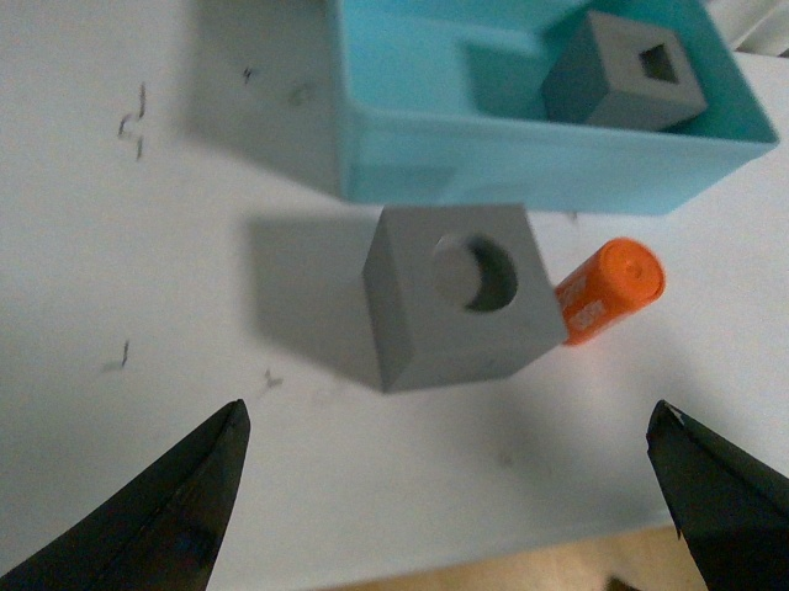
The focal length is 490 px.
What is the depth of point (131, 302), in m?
0.31
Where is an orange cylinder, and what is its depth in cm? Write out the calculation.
Position in the image: (620, 280)
Opposite edges: (587, 260), (621, 318)
Size in the image = sqrt((621 - 587)^2 + (318 - 260)^2) = 67 px
Actual size ≈ 4.2 cm
Depth = focal length * actual size / size in the image = 490 * 4.2 / 67 = 30.7 cm
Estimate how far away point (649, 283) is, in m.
0.30
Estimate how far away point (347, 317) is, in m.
0.34
